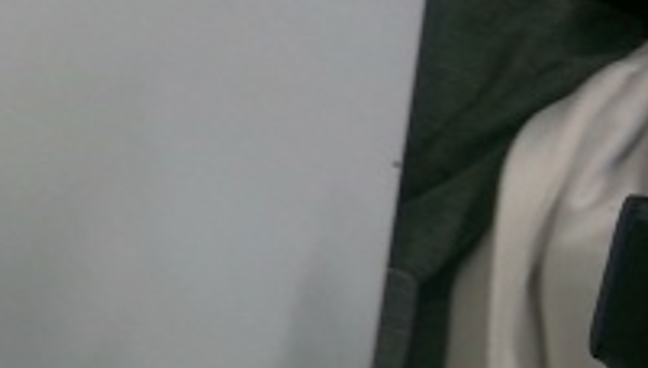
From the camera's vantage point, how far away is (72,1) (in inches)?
7.65

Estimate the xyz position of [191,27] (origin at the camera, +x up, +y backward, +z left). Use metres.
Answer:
(0.046, -0.203, 0.039)

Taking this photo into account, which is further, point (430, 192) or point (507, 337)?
point (430, 192)

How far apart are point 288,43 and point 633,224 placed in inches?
5.42

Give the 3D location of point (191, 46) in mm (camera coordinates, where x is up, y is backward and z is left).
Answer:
(39, -199, 38)

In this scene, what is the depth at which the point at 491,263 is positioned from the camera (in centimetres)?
21.4

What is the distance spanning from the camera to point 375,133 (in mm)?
202

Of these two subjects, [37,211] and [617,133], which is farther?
[617,133]

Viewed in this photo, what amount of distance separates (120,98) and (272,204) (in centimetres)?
4.9

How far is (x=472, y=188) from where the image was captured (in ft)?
0.78

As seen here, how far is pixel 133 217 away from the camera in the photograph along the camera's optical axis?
0.16 meters

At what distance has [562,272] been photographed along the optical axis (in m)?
0.21

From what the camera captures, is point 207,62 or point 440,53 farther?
point 440,53

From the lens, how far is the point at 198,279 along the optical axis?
159 mm

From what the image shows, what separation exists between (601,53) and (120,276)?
0.740 feet

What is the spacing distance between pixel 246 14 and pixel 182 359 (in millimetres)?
111

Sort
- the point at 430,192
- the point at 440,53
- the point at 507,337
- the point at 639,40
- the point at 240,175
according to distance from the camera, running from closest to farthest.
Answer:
the point at 240,175, the point at 507,337, the point at 430,192, the point at 440,53, the point at 639,40

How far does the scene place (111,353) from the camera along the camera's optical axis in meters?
0.14

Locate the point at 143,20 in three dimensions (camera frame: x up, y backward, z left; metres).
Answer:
(0.048, -0.199, 0.052)

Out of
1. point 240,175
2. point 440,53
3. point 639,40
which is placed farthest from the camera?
point 639,40

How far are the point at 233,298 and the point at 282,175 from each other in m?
0.04

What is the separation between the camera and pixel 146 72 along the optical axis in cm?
18.8

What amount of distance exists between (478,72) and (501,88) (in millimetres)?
12
